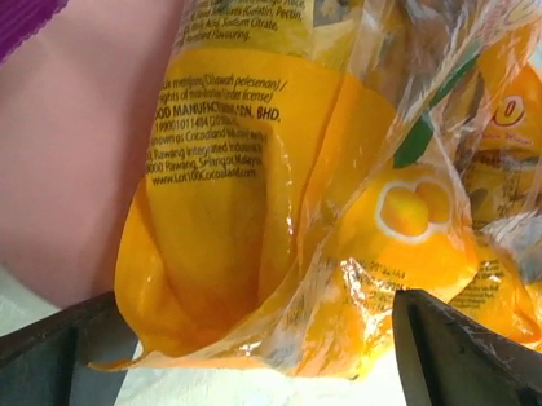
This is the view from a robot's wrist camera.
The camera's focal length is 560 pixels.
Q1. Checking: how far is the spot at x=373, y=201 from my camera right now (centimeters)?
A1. 16

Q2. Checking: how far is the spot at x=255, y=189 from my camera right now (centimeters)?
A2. 11

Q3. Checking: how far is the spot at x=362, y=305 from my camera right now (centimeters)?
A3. 16

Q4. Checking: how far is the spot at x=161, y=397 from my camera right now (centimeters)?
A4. 21

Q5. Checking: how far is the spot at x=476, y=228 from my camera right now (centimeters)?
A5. 24

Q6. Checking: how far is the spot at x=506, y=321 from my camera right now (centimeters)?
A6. 24

